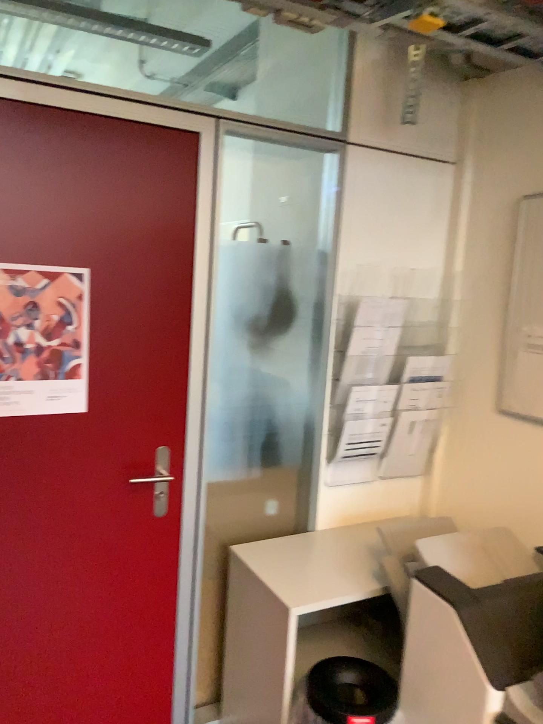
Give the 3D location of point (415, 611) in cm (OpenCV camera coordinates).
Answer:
(37, 65, 153)

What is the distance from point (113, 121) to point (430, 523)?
1.64m

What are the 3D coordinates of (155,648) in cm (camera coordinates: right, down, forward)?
(-38, 98, 201)

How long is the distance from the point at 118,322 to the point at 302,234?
82 centimetres

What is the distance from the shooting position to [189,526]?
79.3 inches

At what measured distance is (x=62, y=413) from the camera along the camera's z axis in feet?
5.74

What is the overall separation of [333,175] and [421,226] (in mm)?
421

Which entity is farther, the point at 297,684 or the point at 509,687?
the point at 297,684

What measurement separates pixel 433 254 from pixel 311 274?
501mm

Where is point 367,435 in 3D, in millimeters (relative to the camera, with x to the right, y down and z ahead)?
(360, 302, 2227)

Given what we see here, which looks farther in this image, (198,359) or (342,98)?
(342,98)

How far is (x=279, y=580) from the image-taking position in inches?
73.1

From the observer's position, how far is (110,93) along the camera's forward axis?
66.5 inches

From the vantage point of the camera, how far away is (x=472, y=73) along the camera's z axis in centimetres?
218

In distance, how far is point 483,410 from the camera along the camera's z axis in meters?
2.18

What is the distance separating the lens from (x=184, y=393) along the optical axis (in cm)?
192

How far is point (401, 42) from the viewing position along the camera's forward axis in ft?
6.32

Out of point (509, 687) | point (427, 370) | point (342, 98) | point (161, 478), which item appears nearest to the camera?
point (509, 687)

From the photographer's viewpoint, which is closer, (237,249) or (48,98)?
(48,98)

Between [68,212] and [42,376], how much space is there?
47cm

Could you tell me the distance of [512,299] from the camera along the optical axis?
2047mm

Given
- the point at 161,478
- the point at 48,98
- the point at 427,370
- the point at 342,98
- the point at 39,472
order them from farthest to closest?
the point at 427,370 > the point at 342,98 > the point at 161,478 > the point at 39,472 > the point at 48,98

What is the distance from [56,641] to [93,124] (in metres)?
1.54
